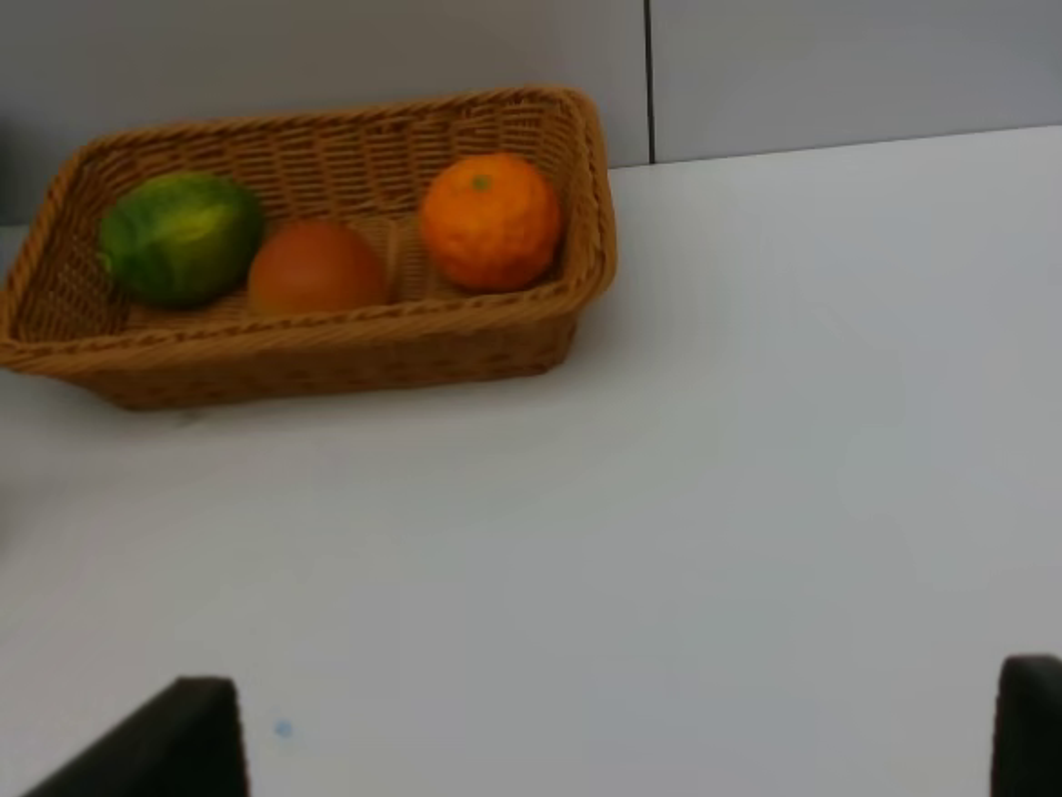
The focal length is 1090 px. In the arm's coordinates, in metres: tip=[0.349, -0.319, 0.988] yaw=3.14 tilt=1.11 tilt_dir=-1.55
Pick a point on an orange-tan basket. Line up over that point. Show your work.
Orange-tan basket: at (328, 355)
Where the gripper would land: below the image
Error right in the image ≈ -0.139 m
Error up in the image ≈ 0.327 m
Image right, in the arm's axes = (cos(yaw), sin(yaw)) = (cos(3.14), sin(3.14)) = (-1.000, 0.002)
Image up, in the arm's axes = (-sin(yaw), cos(yaw)) = (-0.002, -1.000)
Move = error right * image right + error up * image up = -0.139 * (-1.000, 0.002) + 0.327 * (-0.002, -1.000) = (0.138, -0.327) m
Target = tip + move = (0.349, -0.319) + (0.138, -0.327) = (0.487, -0.646) m
Distance to move = sqrt(0.138^2 + (-0.327)^2) = 0.355 m
Lined up to begin with (within 0.02 m)? 0.355 >= 0.02, so no
